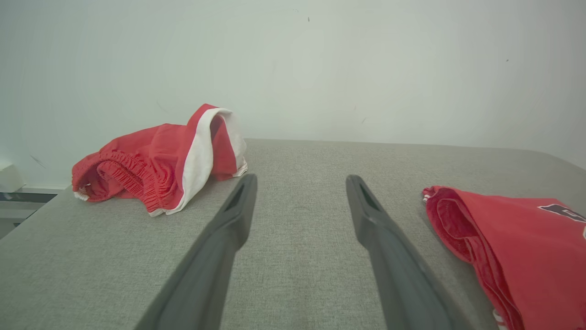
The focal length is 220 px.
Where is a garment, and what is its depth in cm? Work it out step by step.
Pixel: (153, 166)
Endpoints: (82, 199), (241, 138)
Size in the image = √((241 - 82)² + (199 - 138)²) = 170 px
Physical size ≈ 22.0 cm
Depth = focal length · physical size / size in the image = 220 · 22.0 / 170 = 28.5 cm
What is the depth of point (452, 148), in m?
0.48
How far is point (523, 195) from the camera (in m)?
0.32
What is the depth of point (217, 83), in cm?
60.6
